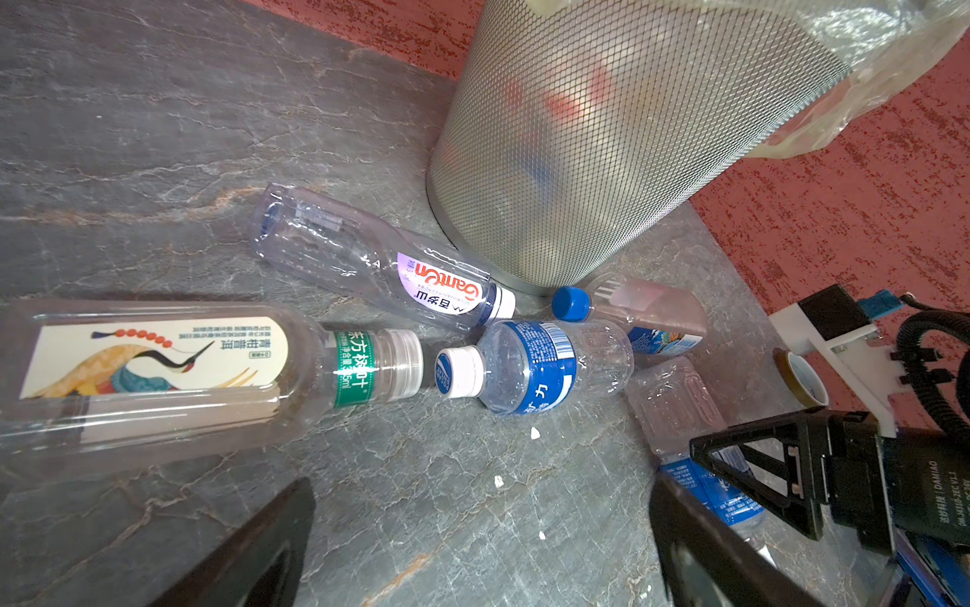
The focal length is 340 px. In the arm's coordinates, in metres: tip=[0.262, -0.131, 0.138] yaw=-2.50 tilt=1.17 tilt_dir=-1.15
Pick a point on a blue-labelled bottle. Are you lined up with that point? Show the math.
Blue-labelled bottle: at (533, 365)
Going straight down, the gripper lands at: (371, 539)
Gap right in the picture ≈ 0.075 m
Gap up in the picture ≈ 0.087 m
Picture right, in the arm's axes = (cos(yaw), sin(yaw)) = (cos(-2.50), sin(-2.50)) = (-0.801, -0.598)
Picture up, in the arm's axes = (-sin(yaw), cos(yaw)) = (0.598, -0.801)
Move = gap right × picture right + gap up × picture up = 0.075 × (-0.801, -0.598) + 0.087 × (0.598, -0.801) = (-0.008, -0.115) m
Goal = tip + move = (0.262, -0.131) + (-0.008, -0.115) = (0.254, -0.246) m
Distance to move = √((-0.008)² + (-0.115)²) = 0.115 m
Lined up (within 0.02 m)? 0.115 ≥ 0.02, so no
